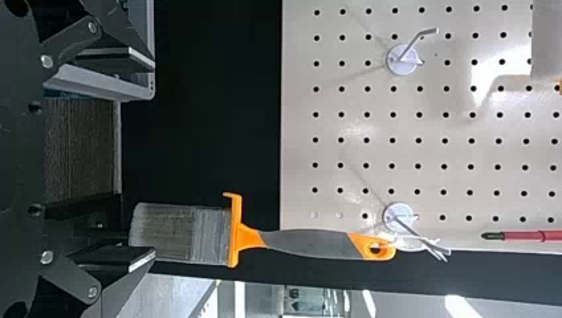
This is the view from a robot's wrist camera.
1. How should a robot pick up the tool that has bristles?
Grip it firmly around the middle of its handle and keep the bristles from being bent or crushed.
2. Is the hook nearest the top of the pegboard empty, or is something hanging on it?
It is empty, with nothing hanging on it.
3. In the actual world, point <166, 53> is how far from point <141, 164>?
Roughly 6.6 inches
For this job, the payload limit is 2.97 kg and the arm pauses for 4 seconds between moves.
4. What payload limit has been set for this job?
2.97 kg
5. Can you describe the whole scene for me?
A pale pegboard with two round-based hooks fills much of the right side, next to a dark surface. A paintbrush with a grey and orange handle lies across the lower middle, its bristles close to the black gripper on the left. Part of a red-handled tool with a dark tip shows at the right edge.
